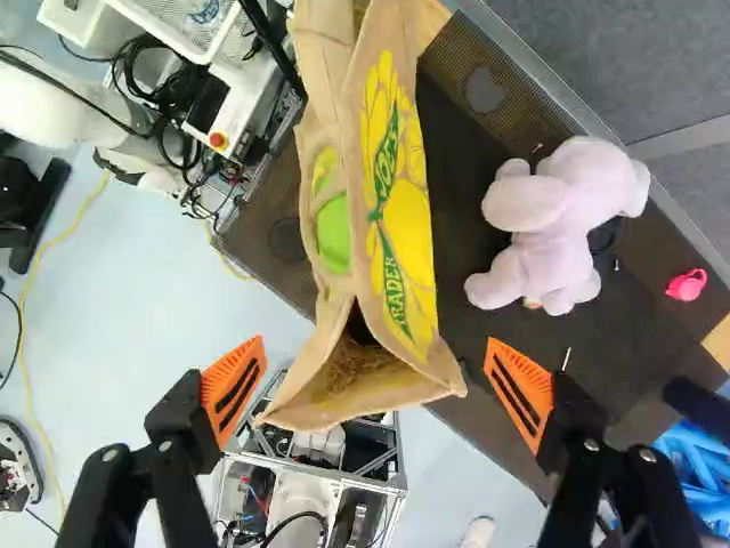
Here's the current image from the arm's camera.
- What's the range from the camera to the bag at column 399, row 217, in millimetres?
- 393 millimetres from the camera.
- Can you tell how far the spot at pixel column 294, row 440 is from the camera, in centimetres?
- Somewhere near 86.0 centimetres.
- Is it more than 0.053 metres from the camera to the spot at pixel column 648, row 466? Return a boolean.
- true
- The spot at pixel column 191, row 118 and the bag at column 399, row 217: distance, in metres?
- I'd say 0.603 metres.
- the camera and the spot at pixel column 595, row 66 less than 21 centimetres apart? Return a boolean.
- false
